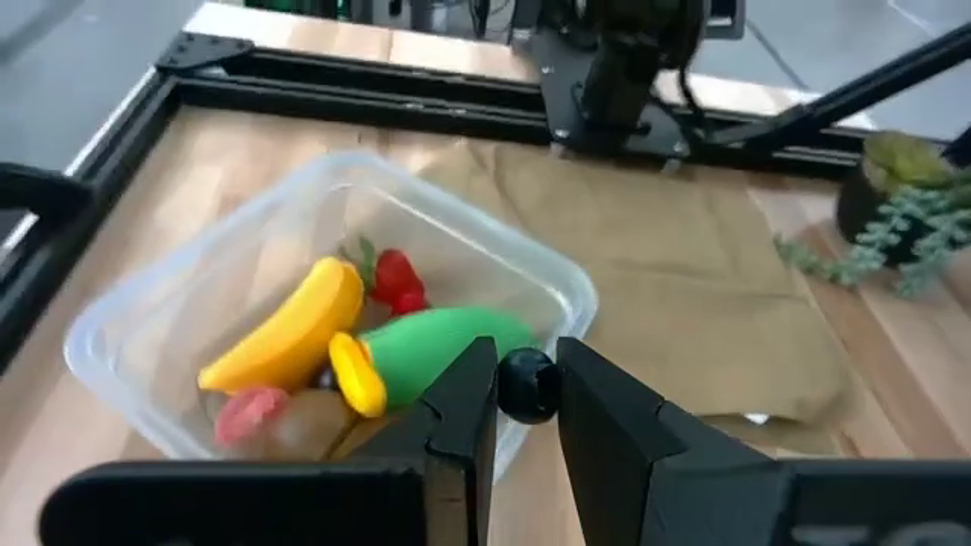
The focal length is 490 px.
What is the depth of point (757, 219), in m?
0.410
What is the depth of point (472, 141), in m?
0.414
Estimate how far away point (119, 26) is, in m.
2.034
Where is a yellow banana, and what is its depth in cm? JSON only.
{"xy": [278, 355], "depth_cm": 22.6}
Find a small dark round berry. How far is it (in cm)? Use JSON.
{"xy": [531, 376], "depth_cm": 9.9}
